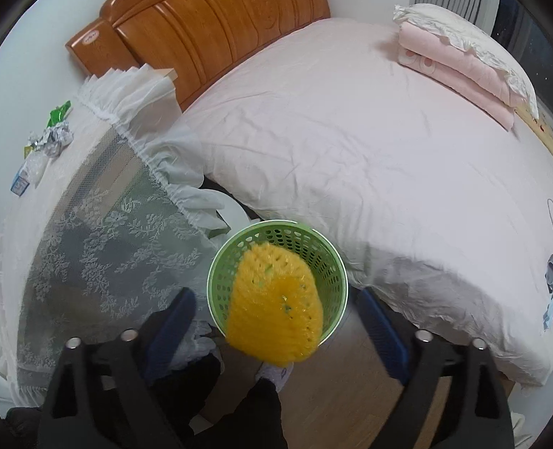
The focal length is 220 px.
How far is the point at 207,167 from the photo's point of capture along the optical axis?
0.585 metres

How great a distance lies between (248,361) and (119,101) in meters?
0.975

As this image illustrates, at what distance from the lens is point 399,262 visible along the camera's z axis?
41.8 cm

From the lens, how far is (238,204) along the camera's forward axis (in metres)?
0.584

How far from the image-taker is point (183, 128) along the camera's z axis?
0.288m

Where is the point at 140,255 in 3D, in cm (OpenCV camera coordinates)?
(-23.8, 5.2, 33.5)

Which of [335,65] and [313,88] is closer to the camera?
[313,88]

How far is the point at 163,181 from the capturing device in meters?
0.294

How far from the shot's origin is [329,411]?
0.691m

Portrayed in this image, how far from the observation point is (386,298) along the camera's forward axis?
1.763 ft

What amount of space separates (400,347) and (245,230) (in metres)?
0.388

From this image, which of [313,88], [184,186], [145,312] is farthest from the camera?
[313,88]

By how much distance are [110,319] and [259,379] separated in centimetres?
68.0

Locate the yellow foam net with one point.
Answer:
[276, 306]

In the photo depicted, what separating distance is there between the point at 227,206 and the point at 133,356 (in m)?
0.491

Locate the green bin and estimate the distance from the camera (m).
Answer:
[333, 270], 0.425 m

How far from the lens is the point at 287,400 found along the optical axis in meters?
0.731

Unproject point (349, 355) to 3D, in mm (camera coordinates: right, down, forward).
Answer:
(311, 553, 779)
